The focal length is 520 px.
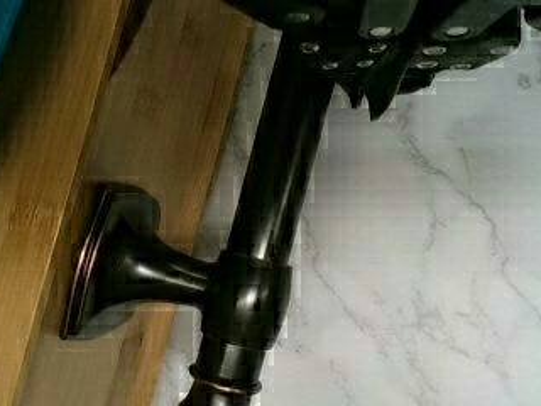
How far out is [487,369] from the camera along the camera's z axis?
239 millimetres

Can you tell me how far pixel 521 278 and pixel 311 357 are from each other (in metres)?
0.103

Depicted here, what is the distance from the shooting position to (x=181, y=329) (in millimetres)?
263

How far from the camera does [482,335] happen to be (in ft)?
0.789

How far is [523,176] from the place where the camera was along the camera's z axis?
0.242 meters

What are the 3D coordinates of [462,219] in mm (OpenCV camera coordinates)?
(89, 7, 244)

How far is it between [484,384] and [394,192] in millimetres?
96

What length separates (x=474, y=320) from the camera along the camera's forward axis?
241 millimetres

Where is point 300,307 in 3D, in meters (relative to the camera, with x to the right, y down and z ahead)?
(0.014, 0.051, 0.255)

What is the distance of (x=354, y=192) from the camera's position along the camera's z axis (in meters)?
0.253

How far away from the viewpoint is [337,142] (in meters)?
0.256

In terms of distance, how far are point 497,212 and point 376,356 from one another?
0.087 m

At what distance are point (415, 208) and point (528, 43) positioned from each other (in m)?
0.093

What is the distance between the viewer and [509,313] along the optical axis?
0.239 meters

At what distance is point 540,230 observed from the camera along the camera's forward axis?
239 millimetres

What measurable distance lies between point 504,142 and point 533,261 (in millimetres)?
55

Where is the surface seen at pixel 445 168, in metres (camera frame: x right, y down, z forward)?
(0.082, -0.016, 0.247)

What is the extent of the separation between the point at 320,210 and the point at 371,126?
48mm
